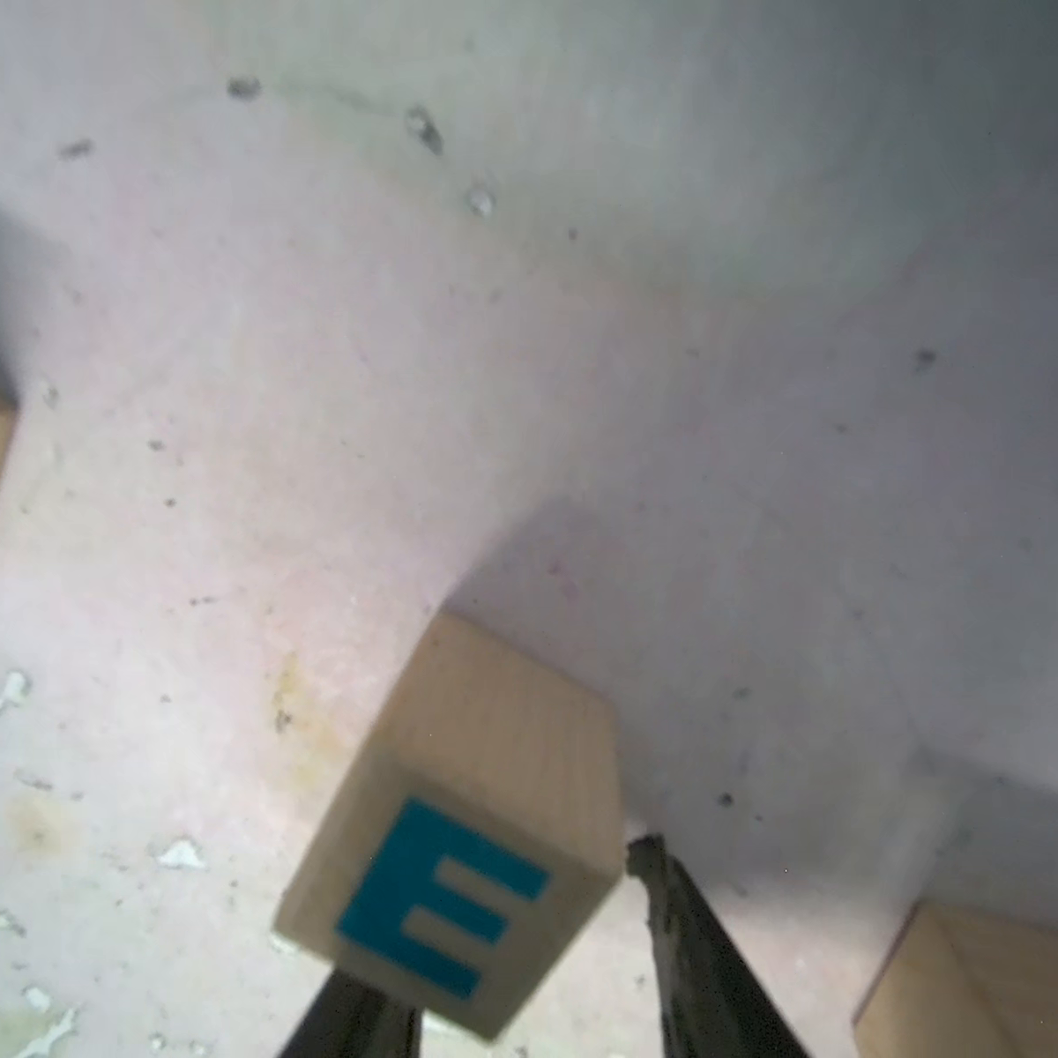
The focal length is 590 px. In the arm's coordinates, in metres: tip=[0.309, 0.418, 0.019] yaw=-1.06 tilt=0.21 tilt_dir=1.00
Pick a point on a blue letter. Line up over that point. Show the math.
Blue letter: pixel (398, 887)
Where the gripper would land: (521, 881)
Offset right in the image ≈ -0.009 m
Offset up in the image ≈ 0.027 m
Image right, in the arm's axes = (cos(yaw), sin(yaw)) = (cos(-1.06), sin(-1.06)) = (0.489, -0.872)
Image up, in the arm's axes = (-sin(yaw), cos(yaw)) = (0.872, 0.489)
Move = offset right × image right + offset up × image up = -0.009 × (0.489, -0.872) + 0.027 × (0.872, 0.489) = (0.019, 0.021) m
Target = tip + move = (0.309, 0.418) + (0.019, 0.021) = (0.328, 0.439) m
Length of the move = √(0.019² + 0.021²) = 0.028 m
Lined up already (within 0.02 m)? 0.028 ≥ 0.02, so no
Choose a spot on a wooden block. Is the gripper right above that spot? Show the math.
Wooden block: pixel (462, 865)
Where the gripper would land: (521, 881)
Offset right in the image ≈ -0.003 m
Offset up in the image ≈ 0.030 m
Image right, in the arm's axes = (cos(yaw), sin(yaw)) = (cos(-1.06), sin(-1.06)) = (0.489, -0.872)
Image up, in the arm's axes = (-sin(yaw), cos(yaw)) = (0.872, 0.489)
Move = offset right × image right + offset up × image up = -0.003 × (0.489, -0.872) + 0.030 × (0.872, 0.489) = (0.025, 0.017) m
Target = tip + move = (0.309, 0.418) + (0.025, 0.017) = (0.334, 0.435) m
Length of the move = √(0.025² + 0.017²) = 0.030 m
Lined up (within 0.02 m)? 0.030 ≥ 0.02, so no
